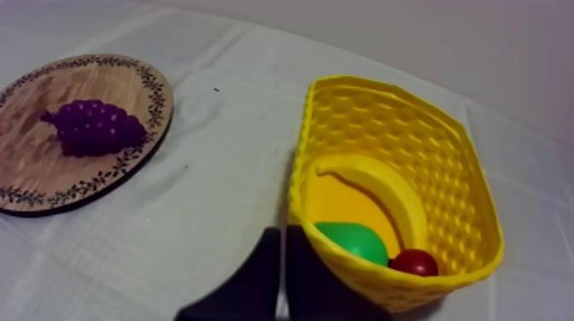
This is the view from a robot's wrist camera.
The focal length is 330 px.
camera proximity point (457, 266) vs the banana located at (385, 189): Point (457, 266)
distance camera to the small red fruit located at (417, 263): 264 millimeters
the small red fruit located at (417, 263)–the banana located at (385, 189) distance: 102 millimeters
point (419, 172) depth from viewpoint: 365 millimeters
point (94, 214) z distance from camera: 270 millimeters
point (190, 213) range from camera: 299 millimeters
which nearer point (459, 213) vs point (67, 95): Point (459, 213)
d(point (60, 206), point (419, 172)): 384 millimeters
